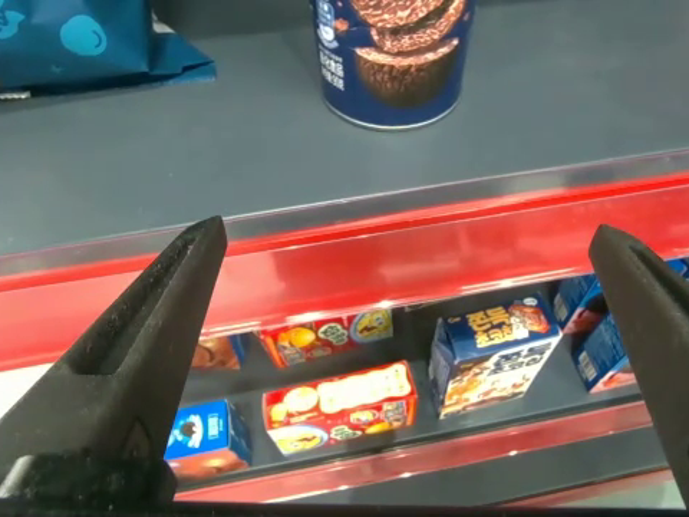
**Quick one: pixel <368, 443> nearer the lens than pixel <35, 313>? True or false?**
False.

**Say which is nearer to the lens: pixel <75, 231> or pixel <541, 341>.**
Pixel <75, 231>.

**I want to know how far pixel <655, 279> is from the camera.**
Roughly 3.8 inches.

